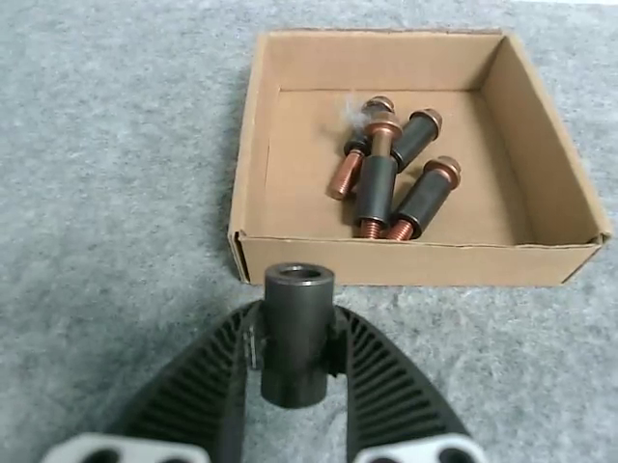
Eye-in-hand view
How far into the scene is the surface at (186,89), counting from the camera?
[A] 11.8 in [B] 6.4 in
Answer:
A
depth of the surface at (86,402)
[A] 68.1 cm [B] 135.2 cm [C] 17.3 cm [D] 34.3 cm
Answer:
C
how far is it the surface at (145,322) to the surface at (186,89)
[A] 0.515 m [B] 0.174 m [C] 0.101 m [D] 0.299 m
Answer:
B
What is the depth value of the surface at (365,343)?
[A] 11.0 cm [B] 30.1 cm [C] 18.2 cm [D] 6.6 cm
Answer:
A
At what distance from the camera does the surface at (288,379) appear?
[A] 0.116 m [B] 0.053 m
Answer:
A
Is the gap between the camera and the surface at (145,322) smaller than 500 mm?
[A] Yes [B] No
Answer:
A
